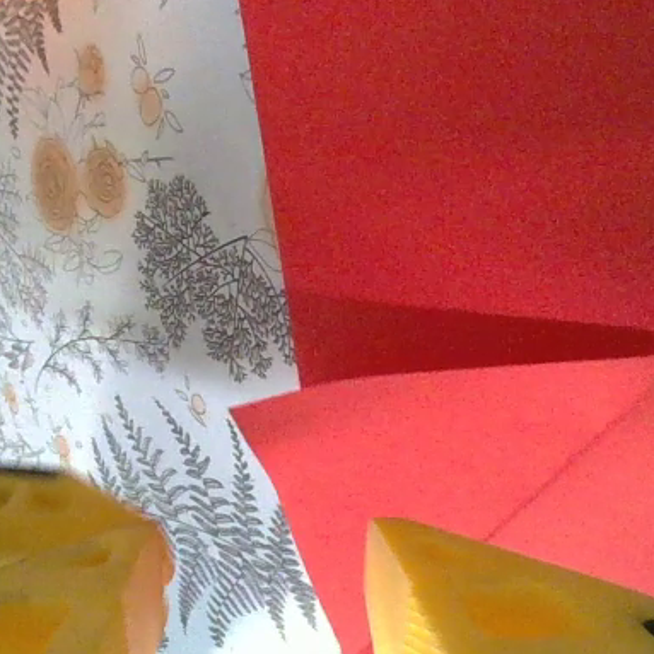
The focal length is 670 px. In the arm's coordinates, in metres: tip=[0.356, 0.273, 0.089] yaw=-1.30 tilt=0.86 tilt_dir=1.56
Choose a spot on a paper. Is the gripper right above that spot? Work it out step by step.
Paper: at (465, 52)
Spot straight below the gripper: (526, 406)
Error right in the image ≈ -0.018 m
Error up in the image ≈ 0.073 m
Image right, in the arm's axes = (cos(yaw), sin(yaw)) = (cos(-1.30), sin(-1.30)) = (0.267, -0.964)
Image up, in the arm's axes = (-sin(yaw), cos(yaw)) = (0.964, 0.267)
Move = error right * image right + error up * image up = -0.018 * (0.267, -0.964) + 0.073 * (0.964, 0.267) = (0.066, 0.037) m
Goal = tip + move = (0.356, 0.273) + (0.066, 0.037) = (0.422, 0.310) m
Distance to move = sqrt(0.066^2 + 0.037^2) = 0.076 m
Lined up (within 0.02 m)? 0.076 >= 0.02, so no
